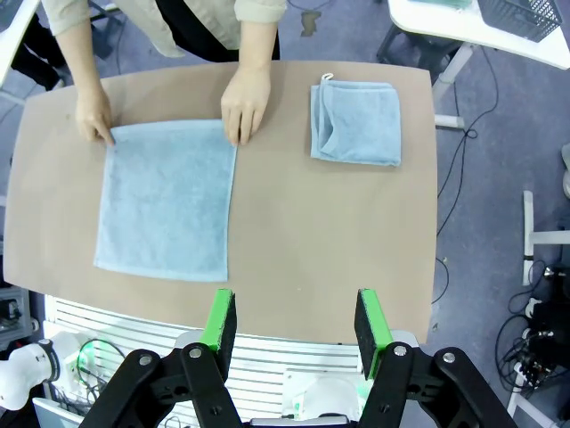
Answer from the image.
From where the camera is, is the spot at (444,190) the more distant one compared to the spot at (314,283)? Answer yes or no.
yes
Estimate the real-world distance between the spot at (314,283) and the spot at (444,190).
Close to 1132 mm.
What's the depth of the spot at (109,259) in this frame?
Estimated at 681 mm.
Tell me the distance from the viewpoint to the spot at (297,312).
I'd say 628 mm.
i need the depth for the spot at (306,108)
It's about 655 mm away.
